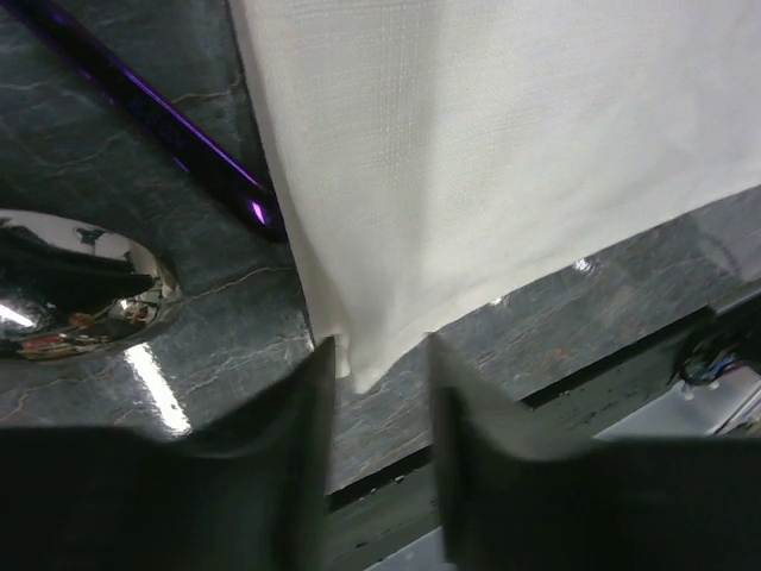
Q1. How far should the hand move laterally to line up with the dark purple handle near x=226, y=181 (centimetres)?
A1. Just about 3.5 centimeters left.

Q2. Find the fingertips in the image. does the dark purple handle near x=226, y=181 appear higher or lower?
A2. In the image, the dark purple handle near x=226, y=181 appears higher than the fingertips.

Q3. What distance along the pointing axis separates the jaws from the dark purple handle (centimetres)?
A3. 0.6 centimeters in the pointing direction.

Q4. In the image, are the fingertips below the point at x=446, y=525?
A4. No.

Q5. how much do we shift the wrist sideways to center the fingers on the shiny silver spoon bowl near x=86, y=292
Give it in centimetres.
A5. Probably 6.6 centimeters left.

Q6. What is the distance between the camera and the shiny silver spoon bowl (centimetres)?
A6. Depth: 10.3 centimeters.

